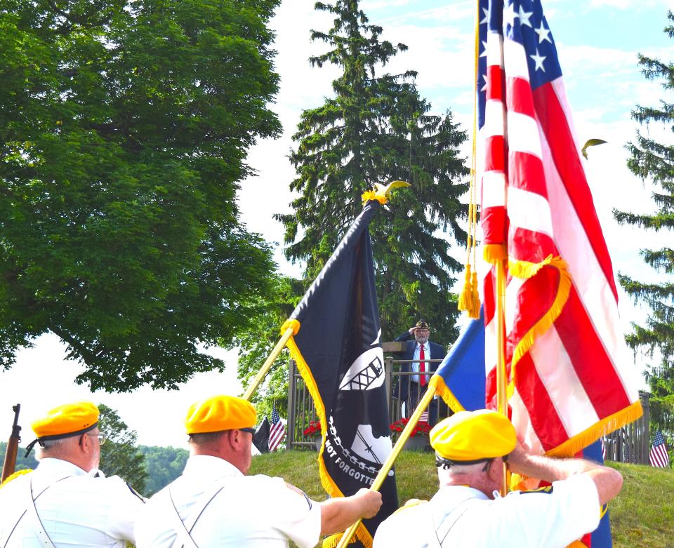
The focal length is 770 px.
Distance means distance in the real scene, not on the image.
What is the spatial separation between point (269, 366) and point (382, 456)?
123cm

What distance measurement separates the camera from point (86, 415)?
12.0 ft

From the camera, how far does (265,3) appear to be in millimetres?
22641

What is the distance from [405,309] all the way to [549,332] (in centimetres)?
2398

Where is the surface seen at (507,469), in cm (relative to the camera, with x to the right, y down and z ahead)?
(77, 88, 347)

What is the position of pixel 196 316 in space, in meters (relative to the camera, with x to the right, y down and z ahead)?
(-3.58, 1.07, 19.64)

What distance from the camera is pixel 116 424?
108 feet

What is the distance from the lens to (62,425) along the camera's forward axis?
358cm

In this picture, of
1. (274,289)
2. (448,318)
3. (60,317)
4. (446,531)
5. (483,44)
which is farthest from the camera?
(448,318)

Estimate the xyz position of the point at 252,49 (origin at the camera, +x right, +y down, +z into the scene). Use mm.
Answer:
(-2220, -5896, 20250)

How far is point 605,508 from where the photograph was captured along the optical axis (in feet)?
12.0

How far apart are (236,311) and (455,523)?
18418 mm

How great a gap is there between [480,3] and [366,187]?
24801 mm

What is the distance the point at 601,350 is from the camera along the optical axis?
3.85m

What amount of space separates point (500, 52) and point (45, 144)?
46.8ft

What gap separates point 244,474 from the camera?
310cm

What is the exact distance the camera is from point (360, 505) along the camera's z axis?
3.39 m

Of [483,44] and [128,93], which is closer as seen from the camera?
[483,44]

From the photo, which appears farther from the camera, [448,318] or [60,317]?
[448,318]

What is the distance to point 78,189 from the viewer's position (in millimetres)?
17562

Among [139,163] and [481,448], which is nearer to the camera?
[481,448]

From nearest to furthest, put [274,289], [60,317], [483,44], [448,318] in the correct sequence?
[483,44] → [60,317] → [274,289] → [448,318]

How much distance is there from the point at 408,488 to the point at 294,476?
2.13 meters
